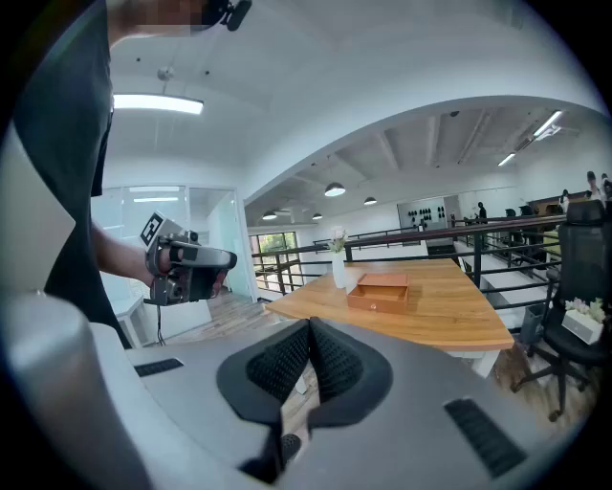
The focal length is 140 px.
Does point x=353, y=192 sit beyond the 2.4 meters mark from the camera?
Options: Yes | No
Yes
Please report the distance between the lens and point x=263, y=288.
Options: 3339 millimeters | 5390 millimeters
3339 millimeters
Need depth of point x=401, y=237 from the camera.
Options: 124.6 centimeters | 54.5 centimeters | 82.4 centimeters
124.6 centimeters
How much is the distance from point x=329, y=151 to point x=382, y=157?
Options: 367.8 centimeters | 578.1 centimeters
367.8 centimeters
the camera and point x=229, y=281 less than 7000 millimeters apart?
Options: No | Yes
Yes
